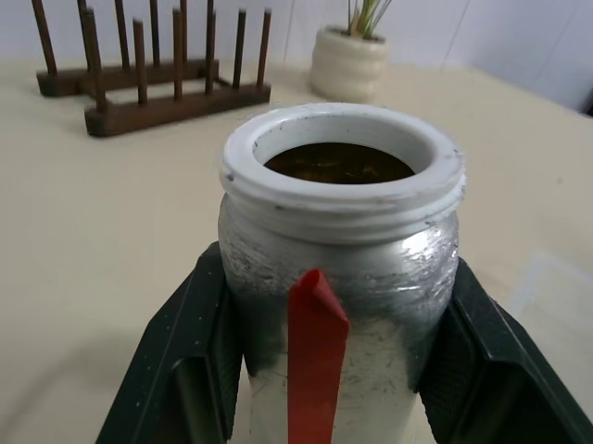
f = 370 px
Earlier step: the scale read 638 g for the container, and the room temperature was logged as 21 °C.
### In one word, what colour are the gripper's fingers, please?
Black

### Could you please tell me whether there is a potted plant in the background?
Yes, there is one.

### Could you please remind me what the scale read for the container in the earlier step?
The scale read 638 g for the container.

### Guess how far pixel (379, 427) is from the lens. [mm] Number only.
74

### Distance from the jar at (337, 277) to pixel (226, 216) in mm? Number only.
22

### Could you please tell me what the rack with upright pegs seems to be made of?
Dark brown wood

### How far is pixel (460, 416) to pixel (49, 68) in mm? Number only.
397

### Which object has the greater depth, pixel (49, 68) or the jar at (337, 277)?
pixel (49, 68)

